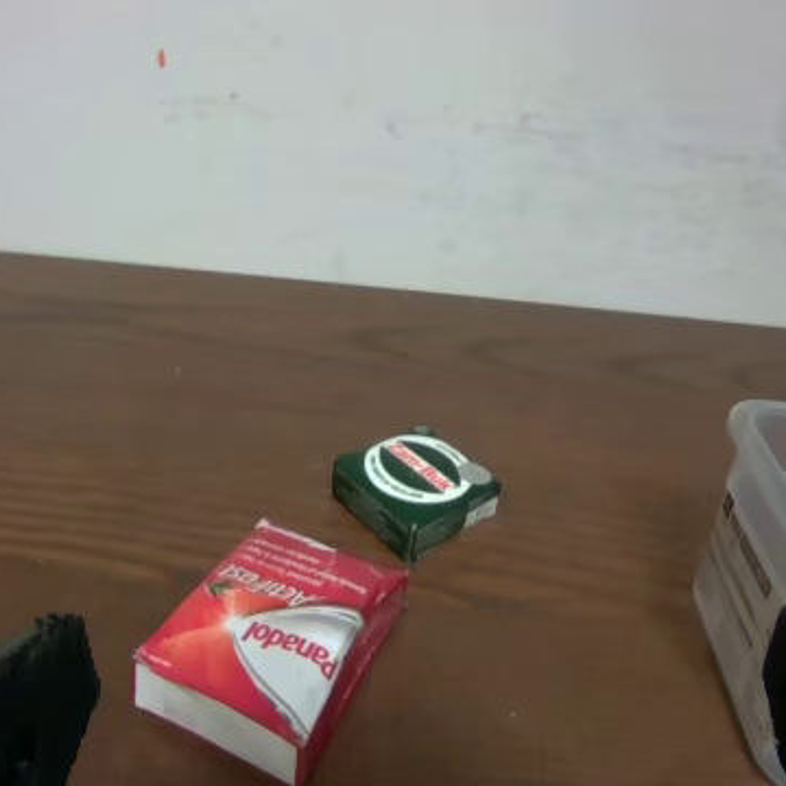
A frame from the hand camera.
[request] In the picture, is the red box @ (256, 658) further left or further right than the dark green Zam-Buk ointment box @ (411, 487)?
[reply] left
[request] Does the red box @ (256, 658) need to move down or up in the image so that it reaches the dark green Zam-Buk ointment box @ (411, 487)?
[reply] up
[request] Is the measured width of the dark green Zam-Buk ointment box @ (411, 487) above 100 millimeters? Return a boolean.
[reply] false
